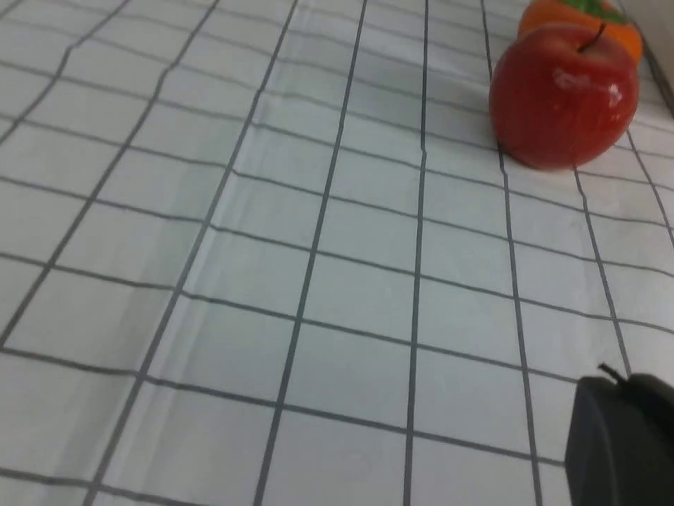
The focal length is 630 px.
| the spot at (170, 67) behind the spot at (560, 325) (depth) | 6.2 cm. |
| direct distance the spot at (565, 209)–the spot at (467, 268) | 8.4 cm. |
| depth to the spot at (467, 268) | 27.5 cm. |
